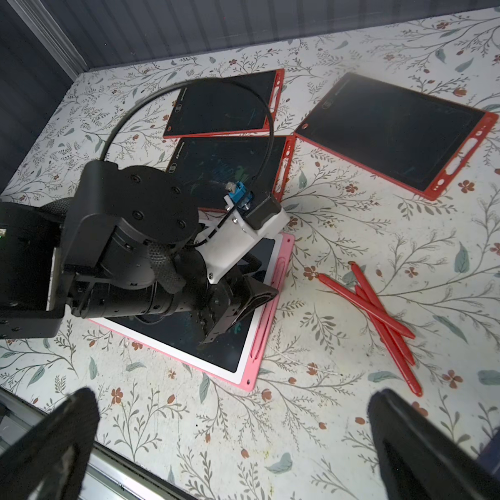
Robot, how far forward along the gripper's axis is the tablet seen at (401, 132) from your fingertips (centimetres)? roughly 35.3 cm
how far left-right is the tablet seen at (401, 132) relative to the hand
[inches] right: 8.8 in
